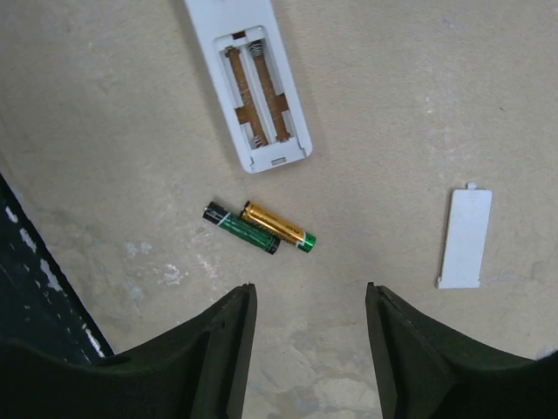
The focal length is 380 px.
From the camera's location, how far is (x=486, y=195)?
0.674 ft

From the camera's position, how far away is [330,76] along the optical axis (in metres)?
0.191

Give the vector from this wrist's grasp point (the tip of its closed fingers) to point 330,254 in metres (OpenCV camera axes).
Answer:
(0.017, -0.002, 0.069)

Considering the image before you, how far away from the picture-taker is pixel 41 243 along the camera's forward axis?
0.696 feet

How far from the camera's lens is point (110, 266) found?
217 mm

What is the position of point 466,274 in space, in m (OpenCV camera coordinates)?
(0.113, 0.039, 0.217)

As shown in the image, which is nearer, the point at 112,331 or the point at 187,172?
the point at 187,172

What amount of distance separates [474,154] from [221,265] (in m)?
0.156

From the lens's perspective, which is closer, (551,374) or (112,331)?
(551,374)

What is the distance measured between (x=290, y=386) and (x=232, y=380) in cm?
15.5

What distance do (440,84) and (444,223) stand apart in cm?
7.7

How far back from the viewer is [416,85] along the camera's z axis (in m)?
0.193

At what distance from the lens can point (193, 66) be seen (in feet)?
0.623

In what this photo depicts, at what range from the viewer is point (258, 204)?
0.208 meters

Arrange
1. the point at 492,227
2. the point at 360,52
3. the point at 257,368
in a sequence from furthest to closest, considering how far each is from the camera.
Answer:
the point at 257,368, the point at 492,227, the point at 360,52

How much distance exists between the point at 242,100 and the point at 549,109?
0.168 meters

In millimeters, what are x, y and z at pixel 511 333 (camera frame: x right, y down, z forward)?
(153, 81, 232)

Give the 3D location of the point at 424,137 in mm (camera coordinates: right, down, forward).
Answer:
(79, -39, 200)

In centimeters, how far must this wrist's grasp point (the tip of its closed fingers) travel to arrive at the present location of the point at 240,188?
7.8

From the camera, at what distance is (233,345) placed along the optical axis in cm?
10.2

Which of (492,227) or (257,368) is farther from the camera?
(257,368)

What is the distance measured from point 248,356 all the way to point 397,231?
12.4cm

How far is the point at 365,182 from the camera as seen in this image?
205 mm

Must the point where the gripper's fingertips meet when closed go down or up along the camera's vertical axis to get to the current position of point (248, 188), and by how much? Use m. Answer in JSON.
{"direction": "up", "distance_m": 0.040}

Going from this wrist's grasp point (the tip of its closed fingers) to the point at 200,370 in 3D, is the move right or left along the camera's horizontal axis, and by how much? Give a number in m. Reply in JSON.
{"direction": "left", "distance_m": 0.028}

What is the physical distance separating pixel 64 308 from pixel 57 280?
0.055ft

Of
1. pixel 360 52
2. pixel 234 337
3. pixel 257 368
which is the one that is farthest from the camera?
pixel 257 368
